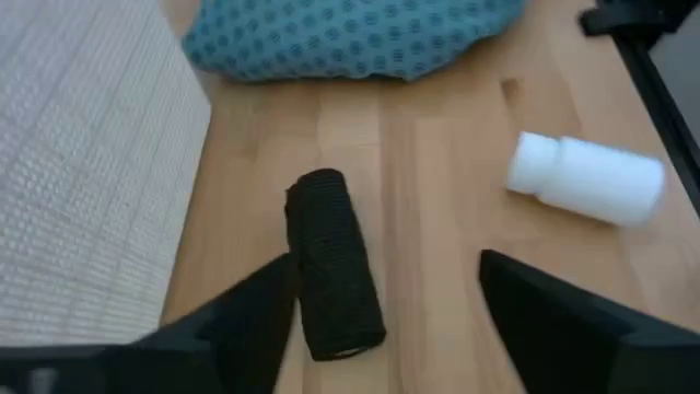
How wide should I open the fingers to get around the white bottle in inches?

Edge to edge, the white bottle spans 1.5 inches.

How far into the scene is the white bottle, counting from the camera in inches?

From where the picture was taken, the white bottle is about 7.1 inches away.

